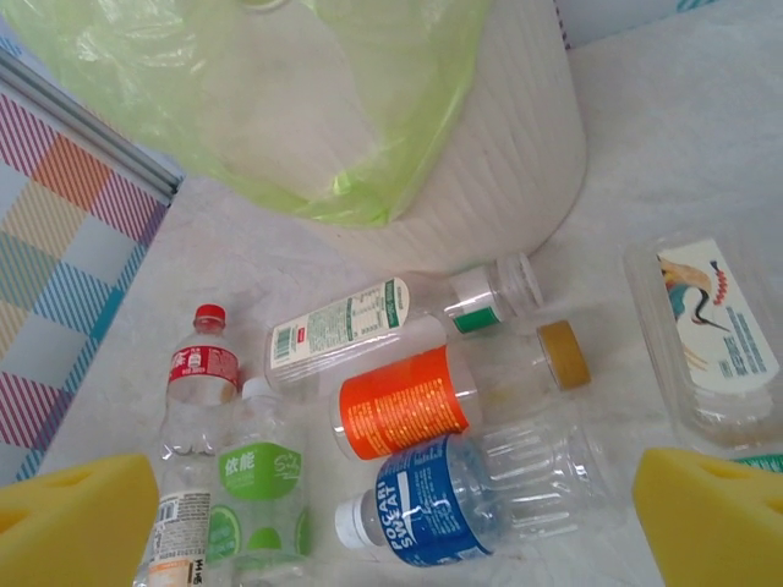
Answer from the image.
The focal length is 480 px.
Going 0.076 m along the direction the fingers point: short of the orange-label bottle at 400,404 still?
yes
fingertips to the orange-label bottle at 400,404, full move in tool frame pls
0.007 m to the right, then 0.114 m down, then 0.162 m forward
